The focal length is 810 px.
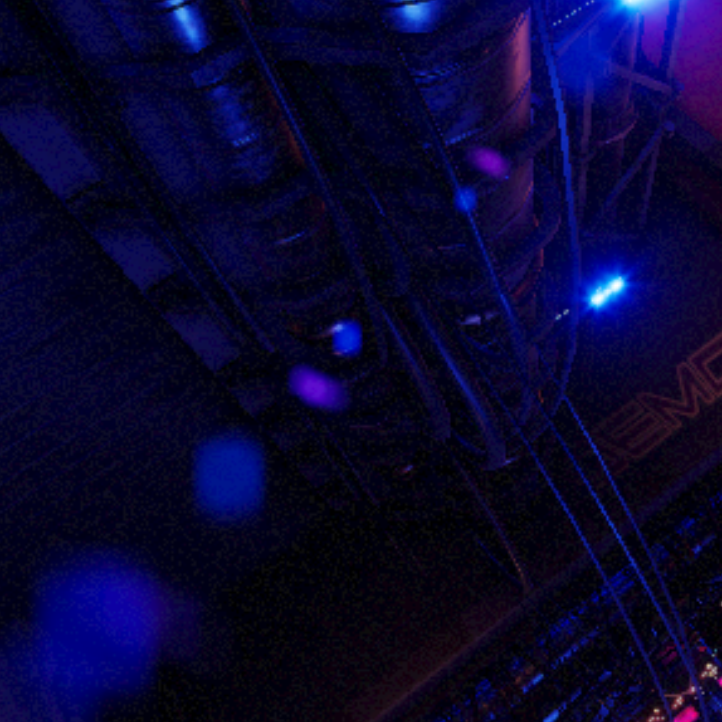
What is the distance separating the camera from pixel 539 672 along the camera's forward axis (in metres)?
18.6

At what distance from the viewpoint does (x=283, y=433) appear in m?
11.8

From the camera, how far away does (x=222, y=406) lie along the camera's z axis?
1112 centimetres

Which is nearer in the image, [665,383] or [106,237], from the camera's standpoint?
[106,237]

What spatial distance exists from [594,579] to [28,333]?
1503cm

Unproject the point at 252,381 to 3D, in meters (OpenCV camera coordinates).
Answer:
(-1.24, 0.18, 9.64)

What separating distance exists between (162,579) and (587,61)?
36.1 ft

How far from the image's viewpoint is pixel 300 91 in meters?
5.19

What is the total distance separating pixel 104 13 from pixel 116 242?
2199 mm

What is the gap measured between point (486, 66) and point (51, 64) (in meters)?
2.81

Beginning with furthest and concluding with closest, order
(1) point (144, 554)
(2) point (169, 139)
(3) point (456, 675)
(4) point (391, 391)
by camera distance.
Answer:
(3) point (456, 675), (1) point (144, 554), (4) point (391, 391), (2) point (169, 139)

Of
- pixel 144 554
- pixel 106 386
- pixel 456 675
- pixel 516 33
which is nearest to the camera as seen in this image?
pixel 516 33

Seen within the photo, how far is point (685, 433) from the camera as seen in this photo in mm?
16033

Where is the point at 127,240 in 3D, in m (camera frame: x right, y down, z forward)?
(-2.06, -1.11, 7.24)

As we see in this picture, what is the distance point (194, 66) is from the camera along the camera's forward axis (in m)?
4.92

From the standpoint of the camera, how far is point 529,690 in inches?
735

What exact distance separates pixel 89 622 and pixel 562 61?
12.1m

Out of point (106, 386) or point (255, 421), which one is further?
point (255, 421)

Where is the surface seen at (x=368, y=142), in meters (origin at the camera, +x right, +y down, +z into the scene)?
(0.06, -1.66, 5.88)

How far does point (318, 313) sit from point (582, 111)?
24.0ft

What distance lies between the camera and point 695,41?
1767 cm

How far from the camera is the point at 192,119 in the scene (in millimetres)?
5589

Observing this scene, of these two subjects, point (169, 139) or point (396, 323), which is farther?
point (396, 323)
